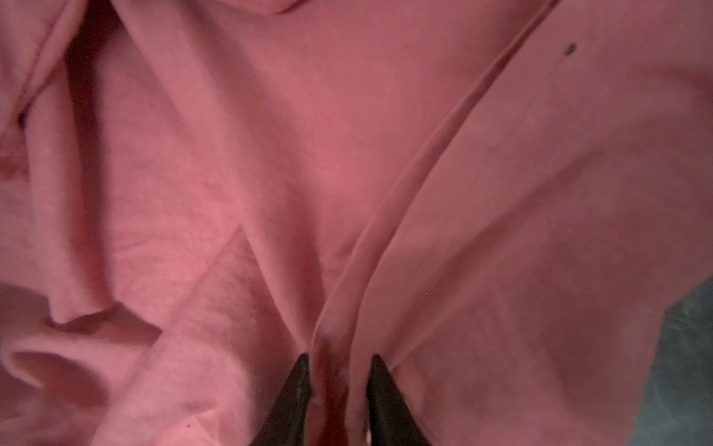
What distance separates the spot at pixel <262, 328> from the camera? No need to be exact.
~9 cm.
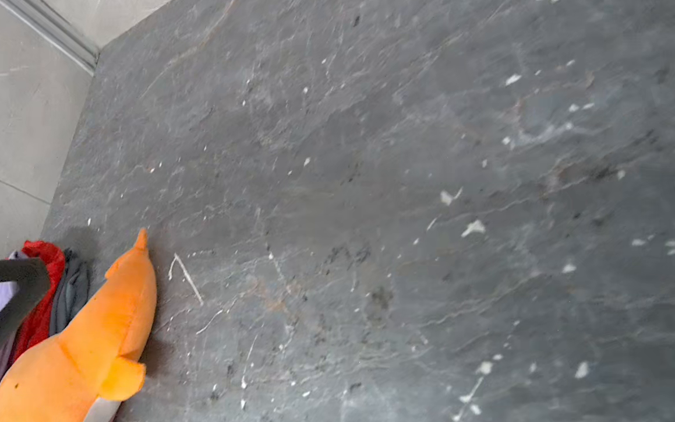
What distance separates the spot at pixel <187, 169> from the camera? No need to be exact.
~40 cm.
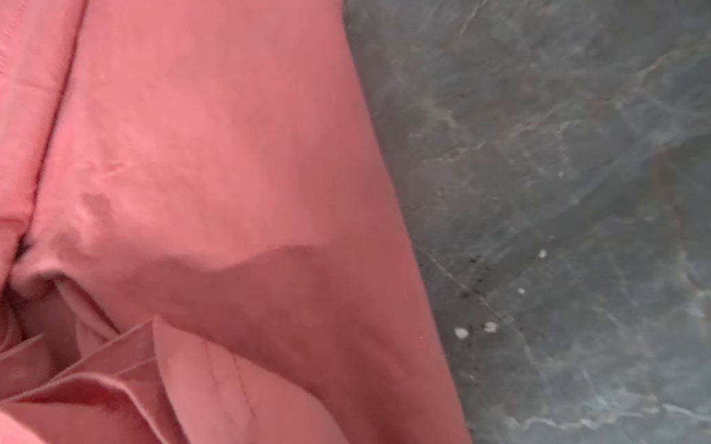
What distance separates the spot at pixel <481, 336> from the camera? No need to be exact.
~14 cm.
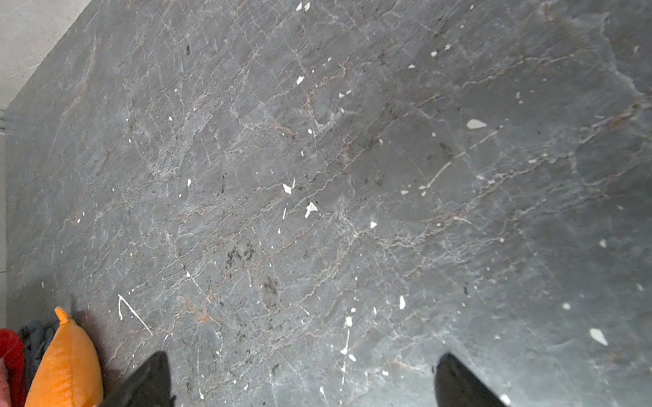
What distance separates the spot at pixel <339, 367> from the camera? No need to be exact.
~21 cm.
